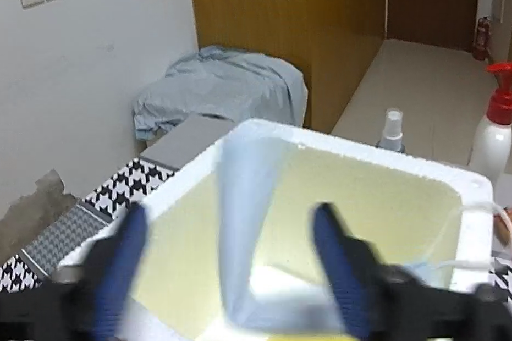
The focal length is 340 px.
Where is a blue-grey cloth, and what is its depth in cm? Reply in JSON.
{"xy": [223, 83], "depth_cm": 132.7}
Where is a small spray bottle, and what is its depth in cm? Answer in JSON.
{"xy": [391, 127], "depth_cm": 30.4}
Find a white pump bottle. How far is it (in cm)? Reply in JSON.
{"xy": [495, 132], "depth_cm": 22.4}
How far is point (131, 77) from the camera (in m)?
1.327
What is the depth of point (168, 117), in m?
1.237
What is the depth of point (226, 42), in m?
1.569
